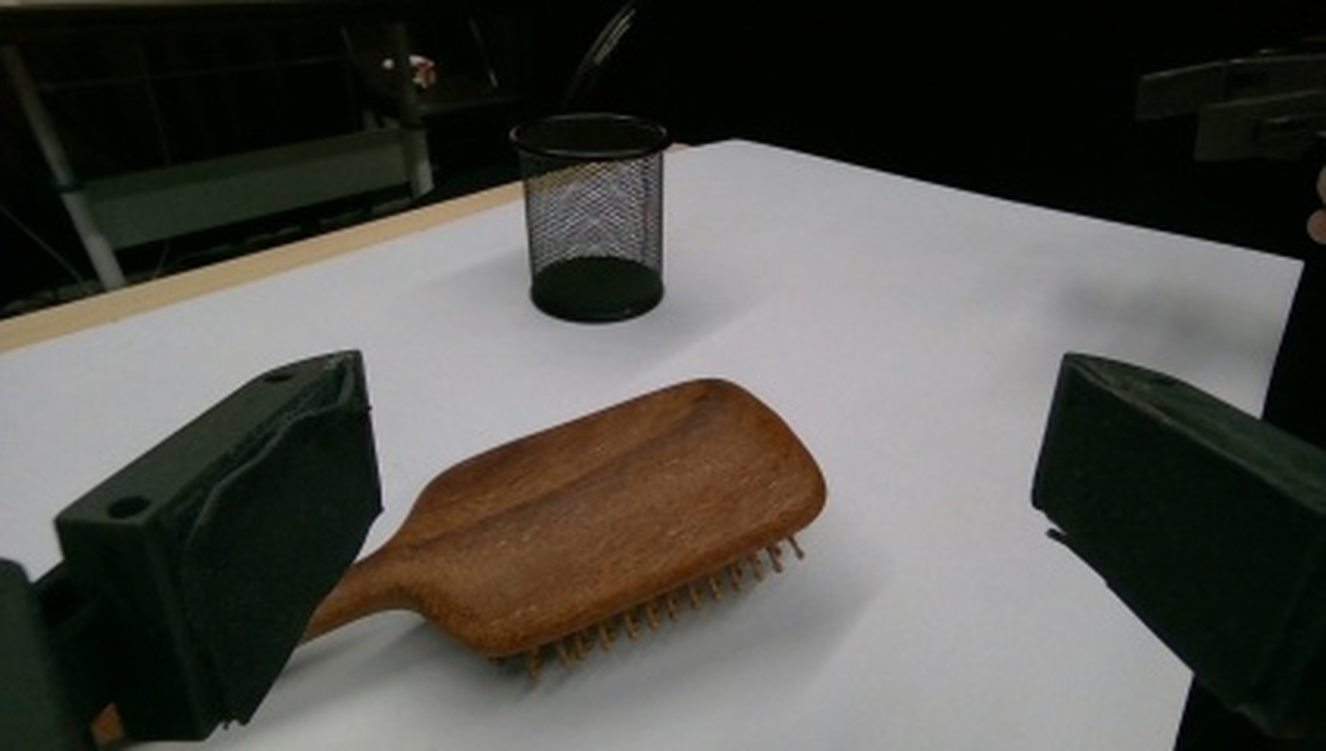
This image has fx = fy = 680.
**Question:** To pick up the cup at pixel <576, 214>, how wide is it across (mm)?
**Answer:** Close to 75 millimeters.

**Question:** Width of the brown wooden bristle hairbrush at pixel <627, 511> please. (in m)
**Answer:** Looks like 0.073 meters.

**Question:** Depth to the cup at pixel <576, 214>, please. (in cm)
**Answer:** Roughly 36.6 centimeters from the viewpoint.

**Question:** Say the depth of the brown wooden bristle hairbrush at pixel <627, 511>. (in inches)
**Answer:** Roughly 8.2 inches from the viewpoint.

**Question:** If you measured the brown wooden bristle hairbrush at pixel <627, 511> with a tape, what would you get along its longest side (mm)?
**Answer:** close to 137 millimeters

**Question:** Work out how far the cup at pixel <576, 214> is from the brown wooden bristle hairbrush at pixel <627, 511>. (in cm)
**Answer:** Best guess: 20.7 centimeters.

